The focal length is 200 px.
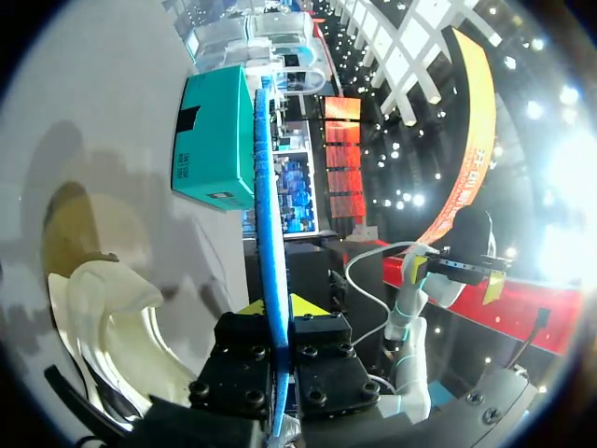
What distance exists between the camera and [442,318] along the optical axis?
362.5 cm

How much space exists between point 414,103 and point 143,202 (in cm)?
668.0

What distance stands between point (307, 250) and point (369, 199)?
5103mm

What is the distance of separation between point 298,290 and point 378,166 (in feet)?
18.71

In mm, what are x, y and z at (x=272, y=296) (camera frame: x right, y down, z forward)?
(-6, 24, 62)

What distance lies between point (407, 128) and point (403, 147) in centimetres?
63.4

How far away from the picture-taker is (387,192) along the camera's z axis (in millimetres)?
5991

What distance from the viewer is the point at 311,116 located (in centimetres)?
612.7

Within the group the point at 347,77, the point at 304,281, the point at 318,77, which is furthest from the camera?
the point at 347,77

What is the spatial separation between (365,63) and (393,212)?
5704mm

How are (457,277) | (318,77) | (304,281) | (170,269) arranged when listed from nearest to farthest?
(457,277), (170,269), (304,281), (318,77)

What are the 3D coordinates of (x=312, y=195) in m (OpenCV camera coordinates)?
(0.683, -0.953, 6.689)

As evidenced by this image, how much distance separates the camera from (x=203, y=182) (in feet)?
1.08

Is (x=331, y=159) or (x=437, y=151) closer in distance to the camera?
(x=437, y=151)

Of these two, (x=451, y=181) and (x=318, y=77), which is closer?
(x=451, y=181)

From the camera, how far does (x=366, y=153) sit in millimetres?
6413

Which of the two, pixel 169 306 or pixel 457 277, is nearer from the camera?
pixel 457 277

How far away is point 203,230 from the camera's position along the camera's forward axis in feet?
1.59

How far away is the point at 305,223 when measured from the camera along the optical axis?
6.85 meters

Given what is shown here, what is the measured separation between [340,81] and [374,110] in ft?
5.60

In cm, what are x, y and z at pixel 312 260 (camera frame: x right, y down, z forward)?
(25.8, 46.0, 239.6)

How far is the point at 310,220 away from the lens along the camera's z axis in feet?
22.42

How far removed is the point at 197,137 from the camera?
330 millimetres
